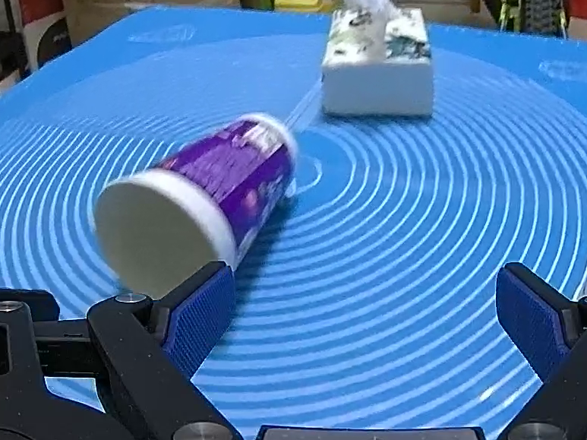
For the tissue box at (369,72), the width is 9 centimetres.
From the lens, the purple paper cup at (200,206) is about 25 centimetres away.
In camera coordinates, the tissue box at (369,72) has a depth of 44 centimetres.
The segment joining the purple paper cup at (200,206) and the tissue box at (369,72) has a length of 22 centimetres.
